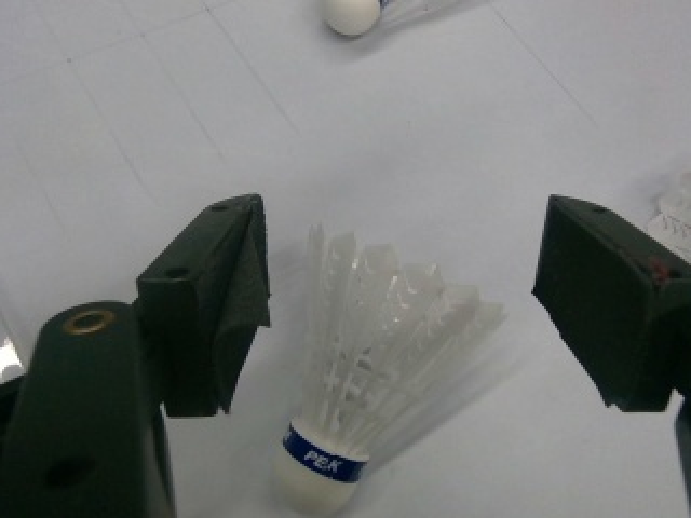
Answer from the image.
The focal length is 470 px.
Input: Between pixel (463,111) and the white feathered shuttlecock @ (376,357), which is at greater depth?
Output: Pixel (463,111)
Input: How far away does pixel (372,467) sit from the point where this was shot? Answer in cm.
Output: 15.4 centimeters
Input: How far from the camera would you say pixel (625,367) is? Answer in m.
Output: 0.079 meters
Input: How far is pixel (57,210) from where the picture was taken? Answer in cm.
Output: 17.5 centimeters
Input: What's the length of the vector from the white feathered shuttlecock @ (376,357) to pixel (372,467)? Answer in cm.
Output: 5.3 centimeters
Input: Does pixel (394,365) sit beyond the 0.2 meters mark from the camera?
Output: No
